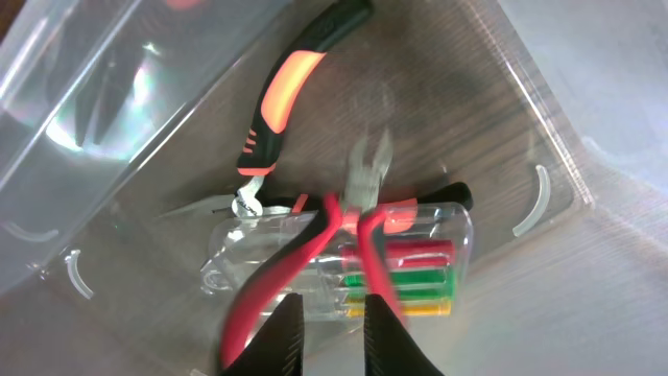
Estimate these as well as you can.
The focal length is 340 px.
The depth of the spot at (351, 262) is 0.17 metres.
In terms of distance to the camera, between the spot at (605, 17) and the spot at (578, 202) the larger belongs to the spot at (578, 202).
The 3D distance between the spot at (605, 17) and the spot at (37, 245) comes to 0.33 metres.
